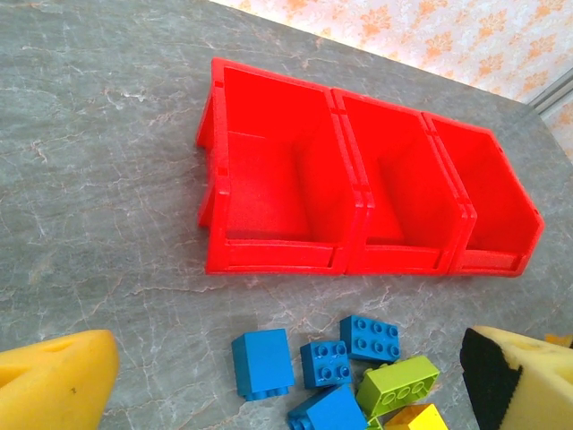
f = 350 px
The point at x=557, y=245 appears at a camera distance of 52 centimetres.
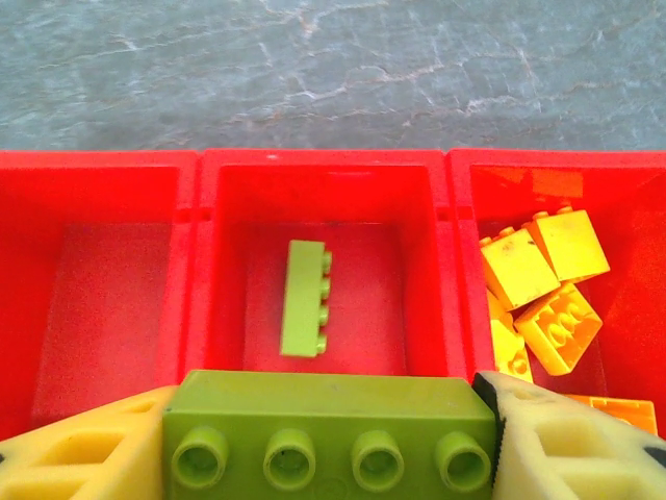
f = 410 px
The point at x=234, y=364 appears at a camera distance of 22 centimetres.
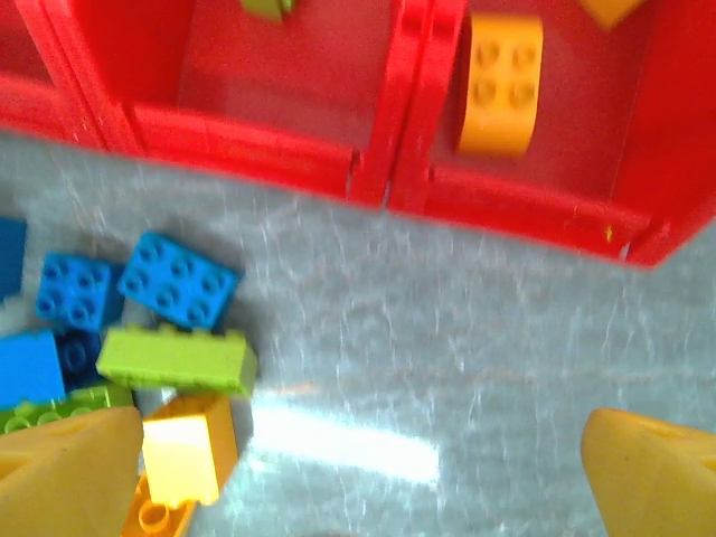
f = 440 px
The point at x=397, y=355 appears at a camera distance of 22 centimetres.
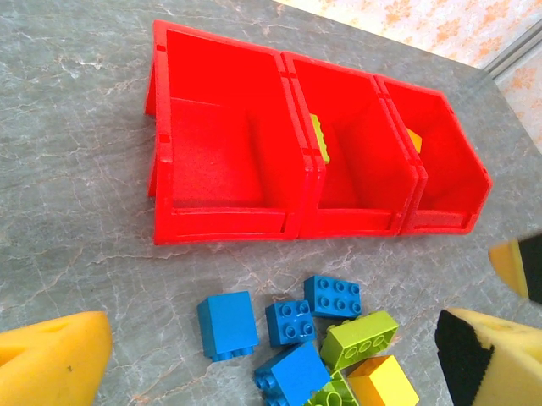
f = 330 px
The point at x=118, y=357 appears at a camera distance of 22 centimetres.
